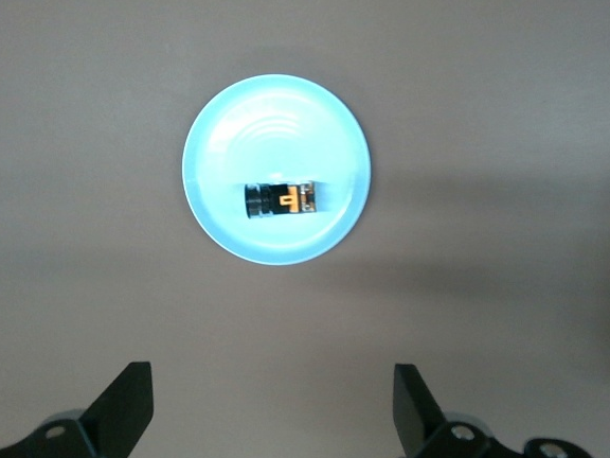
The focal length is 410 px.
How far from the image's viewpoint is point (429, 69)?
39.3 centimetres

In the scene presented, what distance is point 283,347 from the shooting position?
1.497ft

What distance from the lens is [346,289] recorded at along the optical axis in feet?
1.443

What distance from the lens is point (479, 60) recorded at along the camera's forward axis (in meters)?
0.389

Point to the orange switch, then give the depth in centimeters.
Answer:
[280, 200], 38.9 centimeters

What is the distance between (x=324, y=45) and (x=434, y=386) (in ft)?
1.239

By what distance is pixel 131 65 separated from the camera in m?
0.409

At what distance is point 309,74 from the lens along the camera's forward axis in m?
0.401

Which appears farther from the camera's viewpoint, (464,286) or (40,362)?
(40,362)

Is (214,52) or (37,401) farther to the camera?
(37,401)

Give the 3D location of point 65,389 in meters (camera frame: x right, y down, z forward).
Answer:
(-0.289, 0.193, 0.485)

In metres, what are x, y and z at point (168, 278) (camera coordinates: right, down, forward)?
(-0.150, 0.054, 0.450)

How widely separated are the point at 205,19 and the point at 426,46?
21.3 cm

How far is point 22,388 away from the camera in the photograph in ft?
1.601

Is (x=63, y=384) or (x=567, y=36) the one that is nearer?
(x=567, y=36)

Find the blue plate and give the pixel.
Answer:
(273,116)

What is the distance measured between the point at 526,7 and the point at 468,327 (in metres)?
0.315

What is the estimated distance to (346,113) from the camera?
1.286ft

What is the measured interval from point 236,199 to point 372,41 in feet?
0.663
